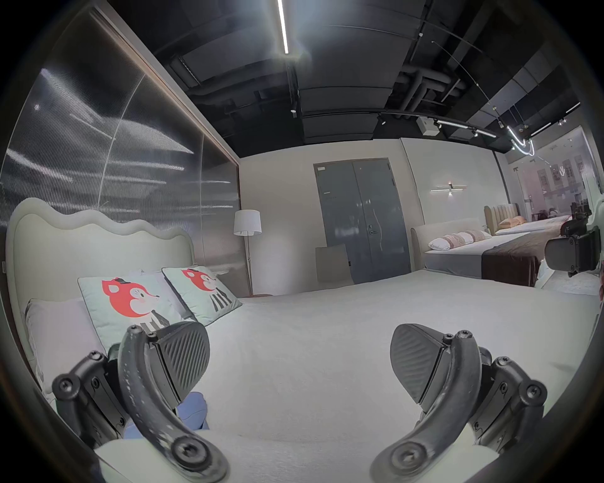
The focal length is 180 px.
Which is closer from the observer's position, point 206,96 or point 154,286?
point 154,286

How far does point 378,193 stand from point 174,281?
3.123 m

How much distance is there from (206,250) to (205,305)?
114.5cm

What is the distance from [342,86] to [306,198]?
1.841 m

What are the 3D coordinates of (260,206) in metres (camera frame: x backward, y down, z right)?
(-2.993, -0.604, -0.733)

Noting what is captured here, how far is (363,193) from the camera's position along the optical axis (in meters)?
2.930

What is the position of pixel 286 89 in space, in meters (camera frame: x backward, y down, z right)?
(-2.542, -2.821, -0.300)

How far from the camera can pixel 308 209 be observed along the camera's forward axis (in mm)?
2952

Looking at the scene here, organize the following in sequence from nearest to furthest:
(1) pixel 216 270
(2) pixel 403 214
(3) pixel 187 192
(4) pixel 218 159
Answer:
1. (3) pixel 187 192
2. (1) pixel 216 270
3. (4) pixel 218 159
4. (2) pixel 403 214

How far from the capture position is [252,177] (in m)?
3.052

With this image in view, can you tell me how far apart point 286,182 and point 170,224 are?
7.000 ft

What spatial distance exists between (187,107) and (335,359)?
253.3 cm

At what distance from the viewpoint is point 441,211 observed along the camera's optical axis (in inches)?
109.18

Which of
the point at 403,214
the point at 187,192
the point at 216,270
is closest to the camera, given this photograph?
the point at 187,192

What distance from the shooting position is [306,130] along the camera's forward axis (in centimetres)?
263.6

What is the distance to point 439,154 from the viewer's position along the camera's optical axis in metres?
2.852

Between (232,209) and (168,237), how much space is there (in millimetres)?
1600

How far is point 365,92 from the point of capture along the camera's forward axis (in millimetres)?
1794

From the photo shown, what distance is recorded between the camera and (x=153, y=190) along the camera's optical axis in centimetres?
106.4

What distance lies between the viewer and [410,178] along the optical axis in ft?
9.474

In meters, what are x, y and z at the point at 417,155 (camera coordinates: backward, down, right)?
(-2.881, -1.752, 2.350)

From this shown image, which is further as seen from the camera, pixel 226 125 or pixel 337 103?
pixel 226 125

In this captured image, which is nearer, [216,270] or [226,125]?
[216,270]
